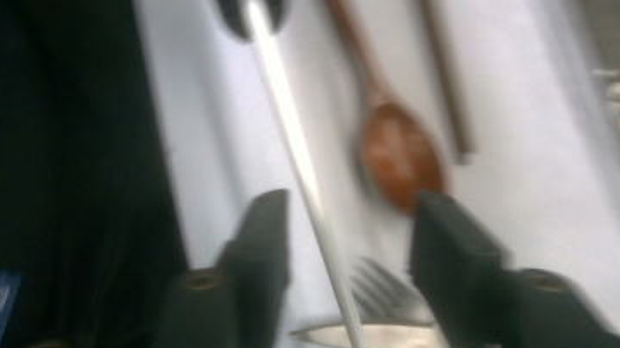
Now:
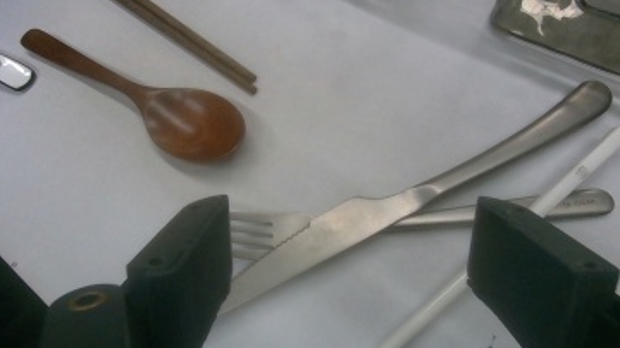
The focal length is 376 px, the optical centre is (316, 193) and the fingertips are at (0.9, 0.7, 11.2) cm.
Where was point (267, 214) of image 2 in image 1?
[408, 289]
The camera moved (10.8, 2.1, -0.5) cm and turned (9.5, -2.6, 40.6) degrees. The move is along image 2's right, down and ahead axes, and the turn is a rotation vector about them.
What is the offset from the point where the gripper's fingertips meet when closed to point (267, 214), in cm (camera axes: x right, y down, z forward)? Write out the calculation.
Match in image 1: (408, 289)
Lens distortion: small
Without the rotation = (408, 289) rotated by (-9.5, 2.6, -40.6) degrees = (494, 260)
Shift in x = 494 - 267 = 227 px
Pixels from centre = 494 - 316 = 178 px
Depth = (focal length * move right - pixels from centre * move ahead) / shift = (376 * 10.8 - 178 * (-0.5)) / 227 = (4060.8 - (-89)) / 227 = 4149.8 / 227 = 18.3 cm
Right of the camera = (x - centre x) * depth / focal length = (267 - 316) * 18.3 / 376 = -2.4 cm
Down from the camera = (y - centre y) * depth / focal length = (214 - 193) * 18.3 / 376 = 1.0 cm
Offset = (right, down, depth) - fingertips = (-2.4, 1.0, 18.3) - (0.9, 0.7, 11.2) = (-3.3, 0.3, 7.1) cm
Between the fingers? no
